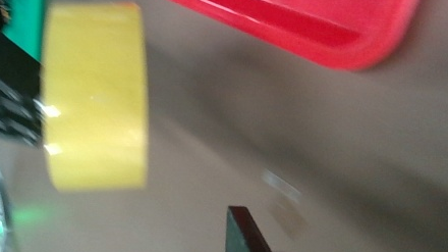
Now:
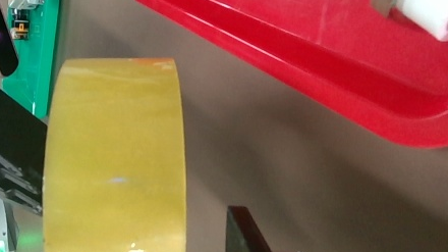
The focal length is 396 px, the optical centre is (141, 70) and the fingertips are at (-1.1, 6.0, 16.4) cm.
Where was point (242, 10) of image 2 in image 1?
out of view
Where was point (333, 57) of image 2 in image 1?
[288, 12]
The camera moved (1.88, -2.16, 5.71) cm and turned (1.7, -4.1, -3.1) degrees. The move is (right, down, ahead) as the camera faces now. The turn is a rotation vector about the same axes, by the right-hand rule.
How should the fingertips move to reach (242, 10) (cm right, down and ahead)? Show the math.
Match in image 1: out of view, so can't triangulate
Depth by eye ≈ 31.7 cm
Right of the camera = (x - centre x) × depth / focal length = (242 - 141) × 31.7 / 396 = 8.1 cm
Down from the camera = (y - centre y) × depth / focal length = (10 - 70) × 31.7 / 396 = -4.8 cm
From the fingertips = (right, down, depth) - fingertips = (8.1, -4.8, 31.7) - (-1.1, 6.0, 16.4) = (9.2, -10.8, 15.3) cm
Between the fingers? no
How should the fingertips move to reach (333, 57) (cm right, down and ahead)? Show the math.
Match in image 1: (288, 12)
Lens distortion: small
Without the rotation = (288, 12) rotated by (-1.7, 4.1, 3.1) degrees = (323, 31)
Shift in y = 31 - 57 = -26 px
Pixels from centre = 31 - 70 = -39 px
Depth = (focal length × move down - pixels from centre × move ahead) / shift = (396 × (-2.16) - (-39) × 5.71) / (-26) = (-855.36 - (-222.69)) / (-26) = -632.67 / (-26) = 24.3 cm
Right of the camera = (x - centre x) × depth / focal length = (333 - 141) × 24.3 / 396 = 11.8 cm
Down from the camera = (y - centre y) × depth / focal length = (57 - 70) × 24.3 / 396 = -0.8 cm
From the fingertips = (right, down, depth) - fingertips = (11.8, -0.8, 24.3) - (-1.1, 6.0, 16.4) = (12.9, -6.8, 7.9) cm
Between the fingers? no
